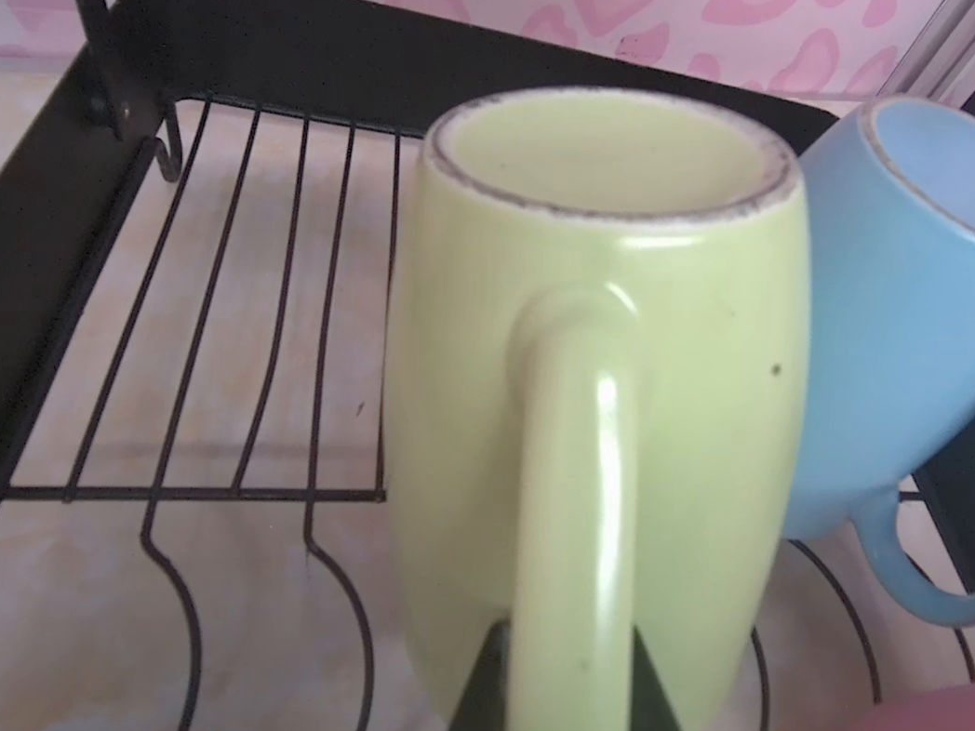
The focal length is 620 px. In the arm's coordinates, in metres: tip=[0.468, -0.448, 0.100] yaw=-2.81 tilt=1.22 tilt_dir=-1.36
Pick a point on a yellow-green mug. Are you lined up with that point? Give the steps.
Yellow-green mug: at (604, 277)
Where the gripper would land if lowered vertically: (562, 654)
Error right in the image ≈ -0.010 m, after correcting for the viewing angle (in raw pixels, the point is right of the landing spot)
Error up in the image ≈ 0.027 m
Image right, in the arm's axes = (cos(yaw), sin(yaw)) = (cos(-2.81), sin(-2.81)) = (-0.946, -0.326)
Image up, in the arm's axes = (-sin(yaw), cos(yaw)) = (0.326, -0.946)
Move = error right * image right + error up * image up = -0.010 * (-0.946, -0.326) + 0.027 * (0.326, -0.946) = (0.018, -0.022) m
Target = tip + move = (0.468, -0.448) + (0.018, -0.022) = (0.486, -0.470) m
Length of the move = sqrt(0.018^2 + (-0.022)^2) = 0.028 m
Lined up (within 0.02 m)? 0.028 >= 0.02, so no
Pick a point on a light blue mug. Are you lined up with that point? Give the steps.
Light blue mug: at (951, 243)
Where the gripper would land if lowered vertically: (562, 654)
Error right in the image ≈ 0.072 m
Error up in the image ≈ 0.069 m
Image right, in the arm's axes = (cos(yaw), sin(yaw)) = (cos(-2.81), sin(-2.81)) = (-0.946, -0.326)
Image up, in the arm's axes = (-sin(yaw), cos(yaw)) = (0.326, -0.946)
Move = error right * image right + error up * image up = 0.072 * (-0.946, -0.326) + 0.069 * (0.326, -0.946) = (-0.046, -0.089) m
Target = tip + move = (0.468, -0.448) + (-0.046, -0.089) = (0.422, -0.537) m
Length of the move = sqrt((-0.046)^2 + (-0.089)^2) = 0.100 m
Lined up (within 0.02 m)? 0.100 >= 0.02, so no
